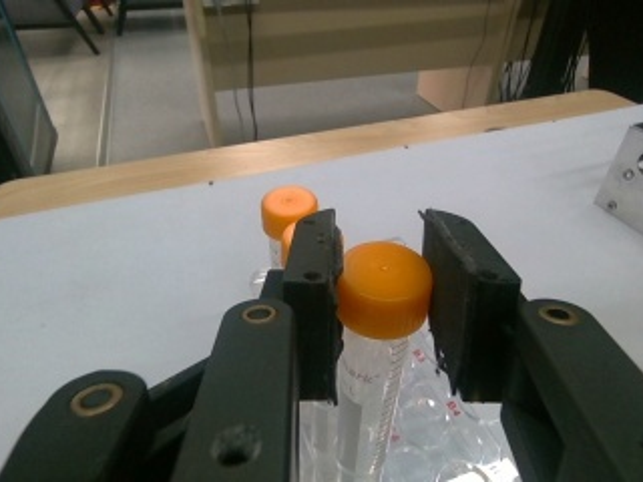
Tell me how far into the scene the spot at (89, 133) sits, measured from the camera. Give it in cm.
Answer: around 198.0 cm
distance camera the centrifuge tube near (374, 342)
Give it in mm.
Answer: around 92 mm
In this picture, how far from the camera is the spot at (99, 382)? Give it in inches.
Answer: around 2.4 in
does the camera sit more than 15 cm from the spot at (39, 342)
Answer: yes
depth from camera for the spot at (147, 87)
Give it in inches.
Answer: around 96.2 in
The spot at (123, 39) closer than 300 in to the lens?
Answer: yes
